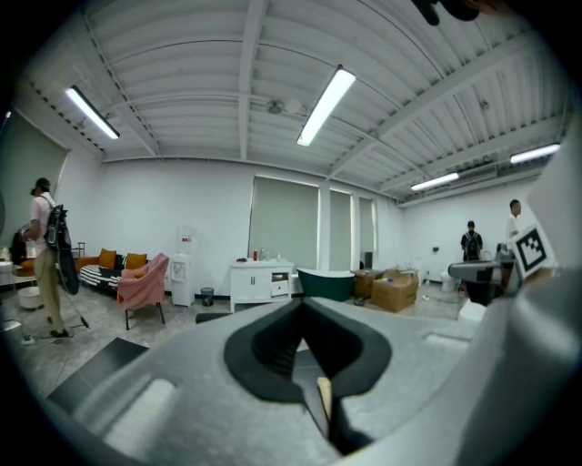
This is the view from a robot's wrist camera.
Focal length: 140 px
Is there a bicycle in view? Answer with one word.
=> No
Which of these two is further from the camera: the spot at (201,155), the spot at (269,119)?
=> spot at (201,155)
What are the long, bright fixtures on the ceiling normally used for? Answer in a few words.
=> Lighting the room
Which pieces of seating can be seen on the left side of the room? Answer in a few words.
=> A sofa and a pink armchair
